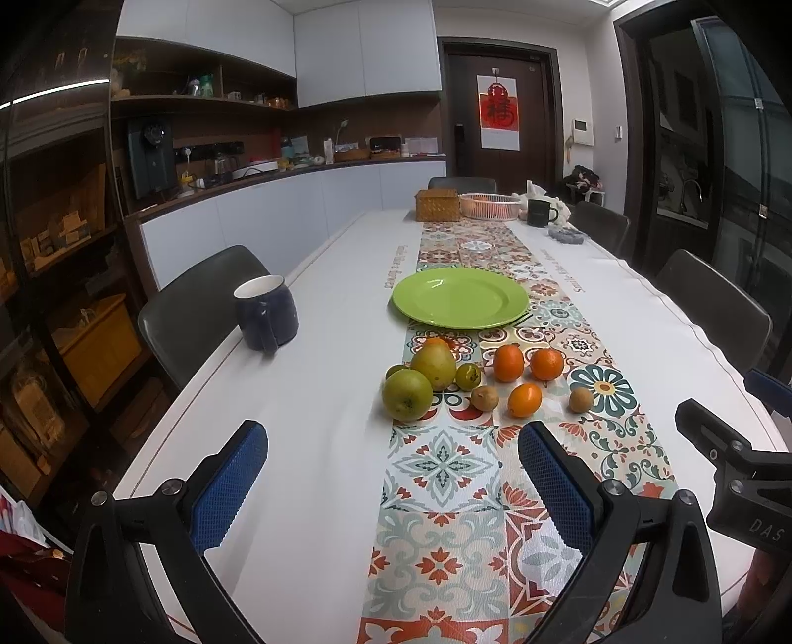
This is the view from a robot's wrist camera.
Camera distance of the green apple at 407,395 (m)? Its depth is about 0.272 meters.
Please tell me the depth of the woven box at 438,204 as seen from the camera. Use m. Around 0.995 meters.
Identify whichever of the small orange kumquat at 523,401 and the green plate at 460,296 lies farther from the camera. the green plate
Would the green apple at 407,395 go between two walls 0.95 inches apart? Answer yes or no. No
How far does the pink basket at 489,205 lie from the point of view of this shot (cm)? Roughly 99.9 centimeters.
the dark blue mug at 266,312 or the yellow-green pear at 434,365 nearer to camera Closer: the yellow-green pear
